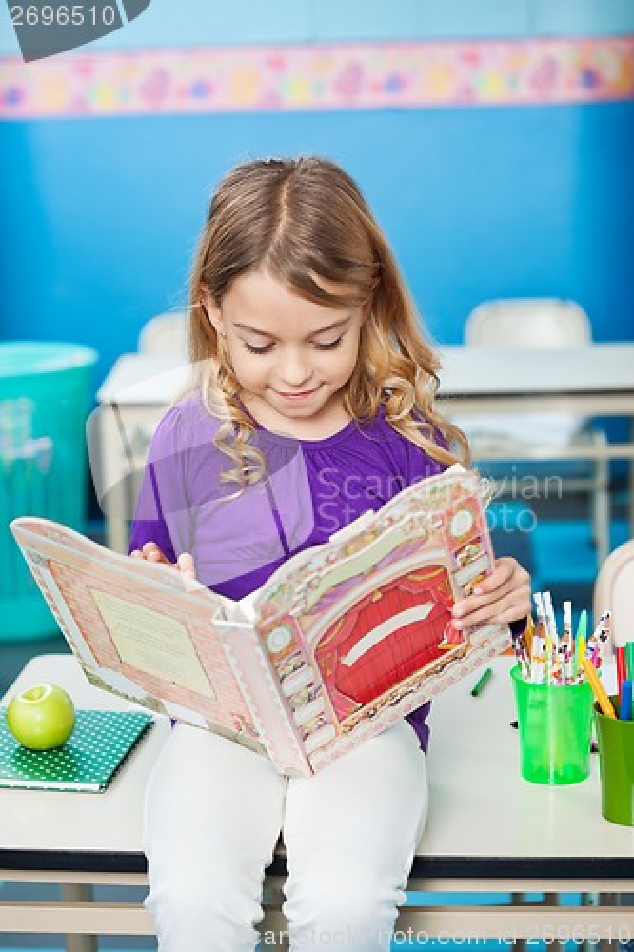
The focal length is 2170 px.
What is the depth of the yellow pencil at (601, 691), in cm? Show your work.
Edge pixels: (583, 656), (612, 719)
Real span across the view ~ 7.1 cm
Span in the image = sqrt((612 - 583)**2 + (719 - 656)**2) = 69 px
Depth = focal length * real span / span in the image = 2170 * 7.1 / 69 = 223.3 cm
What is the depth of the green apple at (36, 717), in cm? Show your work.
Edge pixels: (6, 717), (75, 717)
Real span across the view ~ 7.6 cm
Span in the image = 75 - 6 = 69 px
Depth = focal length * real span / span in the image = 2170 * 7.6 / 69 = 239.0 cm
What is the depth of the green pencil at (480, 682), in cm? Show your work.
Edge pixels: (491, 668), (472, 697)
Real span across the view ~ 4.1 cm
Span in the image = sqrt((491 - 472)**2 + (697 - 668)**2) = 35 px
Depth = focal length * real span / span in the image = 2170 * 4.1 / 35 = 254.2 cm
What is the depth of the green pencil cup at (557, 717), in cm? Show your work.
Edge pixels: (517, 665), (530, 782)
Real span across the view ~ 12.4 cm
Span in the image = sqrt((530 - 517)**2 + (782 - 665)**2) = 118 px
Depth = focal length * real span / span in the image = 2170 * 12.4 / 118 = 228.0 cm
